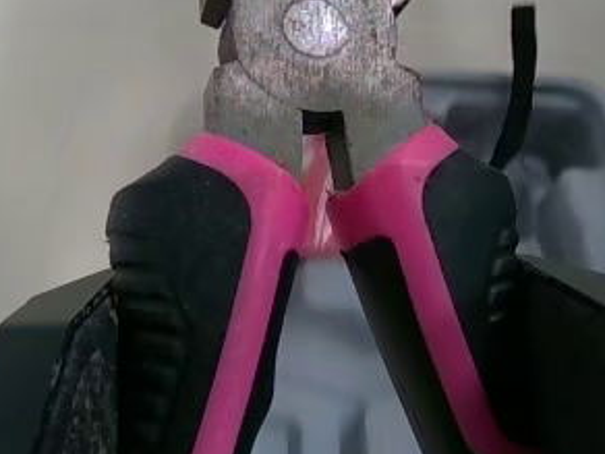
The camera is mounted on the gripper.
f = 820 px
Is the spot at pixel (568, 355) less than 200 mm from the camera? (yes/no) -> Yes
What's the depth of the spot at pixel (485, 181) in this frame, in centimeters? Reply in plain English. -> From the lens, the spot at pixel (485, 181) is about 10 cm away.
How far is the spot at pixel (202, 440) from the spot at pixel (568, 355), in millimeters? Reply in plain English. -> The straight-line distance between the spot at pixel (202, 440) and the spot at pixel (568, 355) is 36 mm.
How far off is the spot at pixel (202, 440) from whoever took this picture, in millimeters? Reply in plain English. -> The camera is separated from the spot at pixel (202, 440) by 80 mm.
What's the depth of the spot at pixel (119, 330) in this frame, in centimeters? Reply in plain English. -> Seen from the camera, the spot at pixel (119, 330) lies at a depth of 8 cm.
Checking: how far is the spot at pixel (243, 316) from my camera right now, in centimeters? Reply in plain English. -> The spot at pixel (243, 316) lies at roughly 8 cm from the camera.
